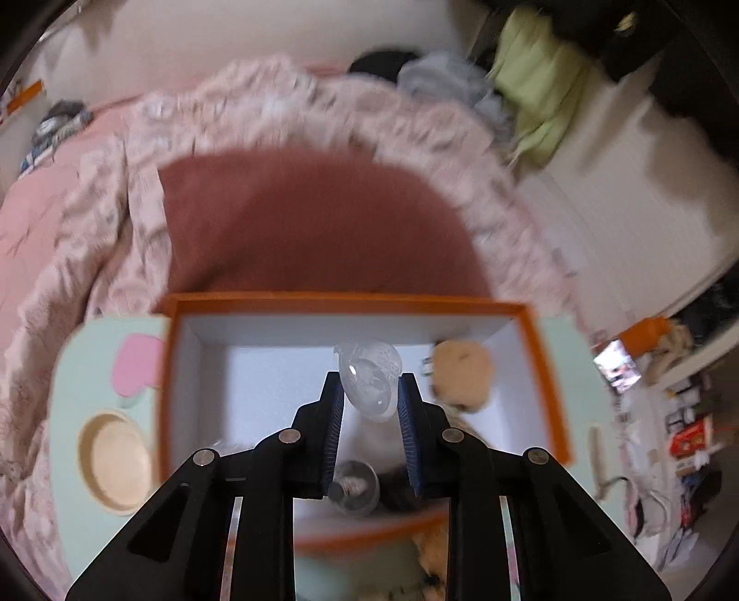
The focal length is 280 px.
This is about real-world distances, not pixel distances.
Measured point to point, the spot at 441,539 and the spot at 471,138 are 92 cm apart.
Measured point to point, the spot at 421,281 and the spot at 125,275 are 38 cm apart.
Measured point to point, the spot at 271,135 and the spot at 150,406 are 46 cm apart.
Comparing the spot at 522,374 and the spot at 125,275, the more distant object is the spot at 125,275.
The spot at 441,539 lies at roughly 14 cm from the camera.
